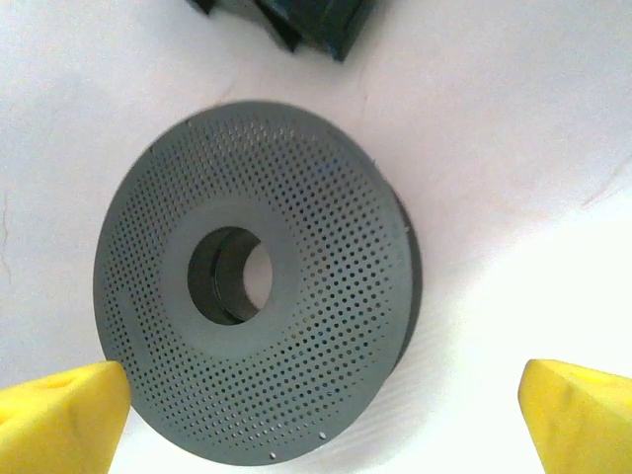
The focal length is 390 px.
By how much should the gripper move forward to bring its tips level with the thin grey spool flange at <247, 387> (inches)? 3.1 in
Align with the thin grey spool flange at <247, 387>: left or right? left
